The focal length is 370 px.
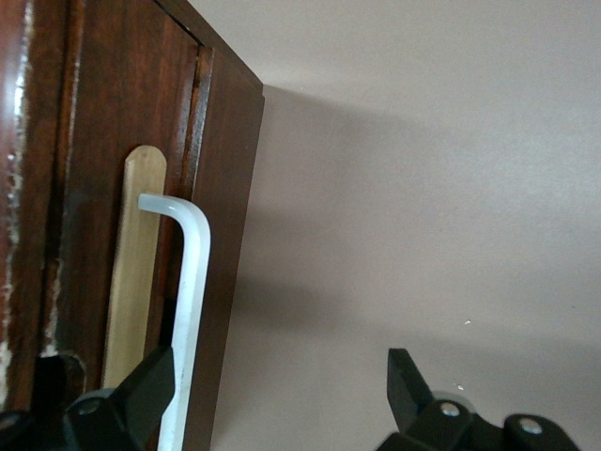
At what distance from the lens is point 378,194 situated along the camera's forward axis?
0.961ft

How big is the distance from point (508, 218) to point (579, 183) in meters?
0.055

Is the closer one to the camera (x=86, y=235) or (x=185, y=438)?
(x=86, y=235)

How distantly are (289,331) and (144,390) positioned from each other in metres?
0.201

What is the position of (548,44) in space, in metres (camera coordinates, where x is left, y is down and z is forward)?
(-0.179, -0.135, 0.263)

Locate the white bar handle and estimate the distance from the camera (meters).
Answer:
[187,309], 0.159 meters

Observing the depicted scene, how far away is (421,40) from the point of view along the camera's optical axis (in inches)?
10.93

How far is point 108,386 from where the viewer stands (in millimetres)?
162

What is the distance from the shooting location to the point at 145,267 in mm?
171

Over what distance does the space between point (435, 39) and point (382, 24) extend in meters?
0.042

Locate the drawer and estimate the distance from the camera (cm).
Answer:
[130,187], 15.0 cm

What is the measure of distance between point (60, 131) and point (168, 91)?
64mm

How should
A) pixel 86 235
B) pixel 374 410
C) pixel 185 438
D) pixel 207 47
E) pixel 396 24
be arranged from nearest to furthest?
1. pixel 86 235
2. pixel 207 47
3. pixel 185 438
4. pixel 396 24
5. pixel 374 410

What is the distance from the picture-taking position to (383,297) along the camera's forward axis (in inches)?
11.76

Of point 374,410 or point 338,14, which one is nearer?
point 338,14

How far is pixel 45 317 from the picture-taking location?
0.410 feet

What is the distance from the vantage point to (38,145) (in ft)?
0.359

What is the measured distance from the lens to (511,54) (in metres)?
0.267

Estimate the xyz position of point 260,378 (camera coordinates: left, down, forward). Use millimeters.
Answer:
(38, 132, 323)
